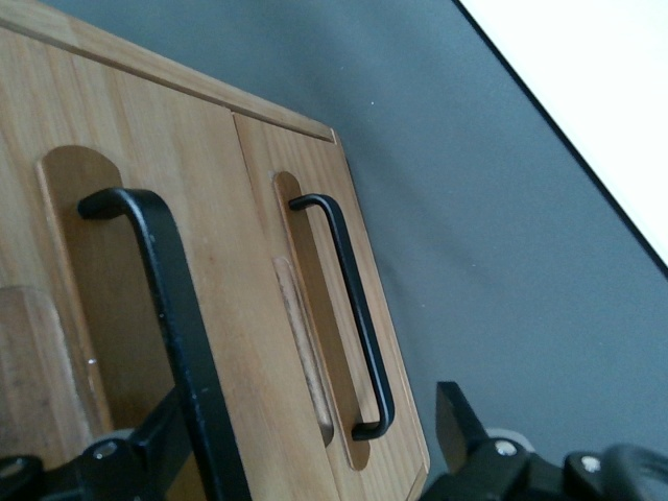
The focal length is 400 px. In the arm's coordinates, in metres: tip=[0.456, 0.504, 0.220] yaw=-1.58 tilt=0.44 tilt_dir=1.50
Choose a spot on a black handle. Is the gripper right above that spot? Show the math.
Black handle: at (365, 430)
Going straight down, the gripper lands at: (440, 282)
Gap right in the image ≈ -0.023 m
Gap up in the image ≈ -0.080 m
Image right, in the arm's axes = (cos(yaw), sin(yaw)) = (cos(-1.58), sin(-1.58)) = (-0.009, -1.000)
Image up, in the arm's axes = (-sin(yaw), cos(yaw)) = (1.000, -0.009)
Move = gap right × image right + gap up × image up = -0.023 × (-0.009, -1.000) + (-0.080) × (1.000, -0.009) = (-0.080, 0.024) m
New position = tip + move = (0.456, 0.504) + (-0.080, 0.024) = (0.376, 0.528) m
Length of the move = √((-0.080)² + 0.024²) = 0.084 m
Lined up (within 0.02 m)? 0.084 ≥ 0.02, so no
